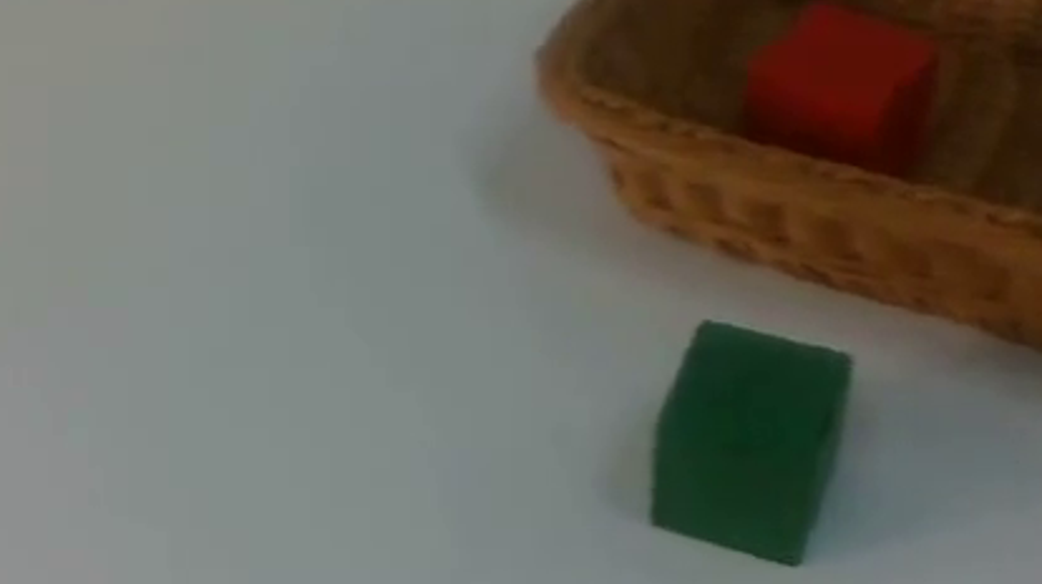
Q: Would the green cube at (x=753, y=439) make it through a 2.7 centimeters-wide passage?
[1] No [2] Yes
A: 1
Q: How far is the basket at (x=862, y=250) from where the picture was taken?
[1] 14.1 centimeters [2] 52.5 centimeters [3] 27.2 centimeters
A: 2
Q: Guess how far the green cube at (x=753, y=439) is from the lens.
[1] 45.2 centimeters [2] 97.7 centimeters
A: 1
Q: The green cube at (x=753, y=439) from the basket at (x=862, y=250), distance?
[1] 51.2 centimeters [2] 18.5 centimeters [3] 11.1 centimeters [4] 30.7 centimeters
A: 3
